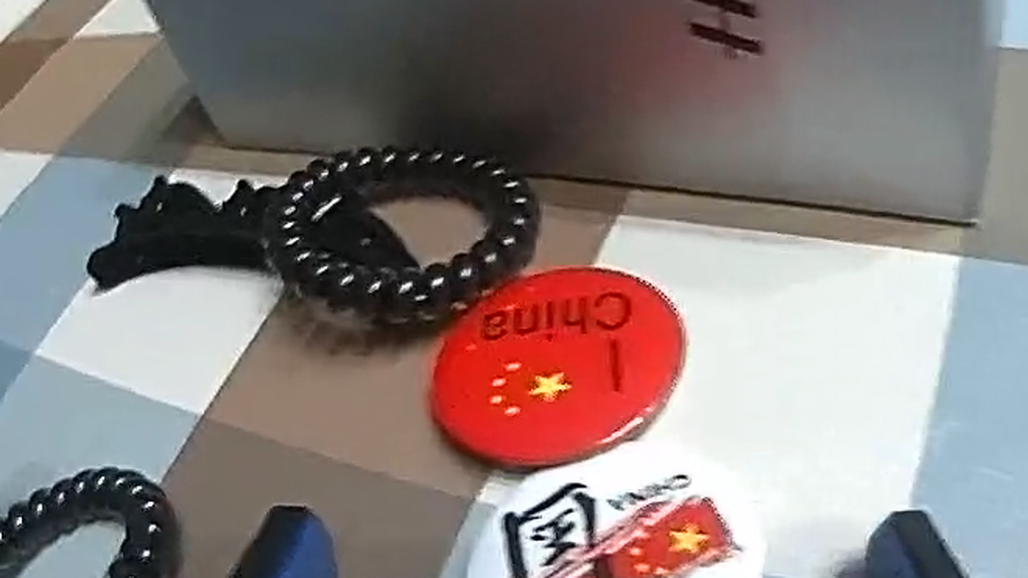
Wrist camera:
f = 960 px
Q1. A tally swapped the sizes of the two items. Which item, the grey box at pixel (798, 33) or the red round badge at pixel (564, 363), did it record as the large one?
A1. The red round badge.

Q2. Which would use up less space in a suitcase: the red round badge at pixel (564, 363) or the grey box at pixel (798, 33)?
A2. The red round badge.

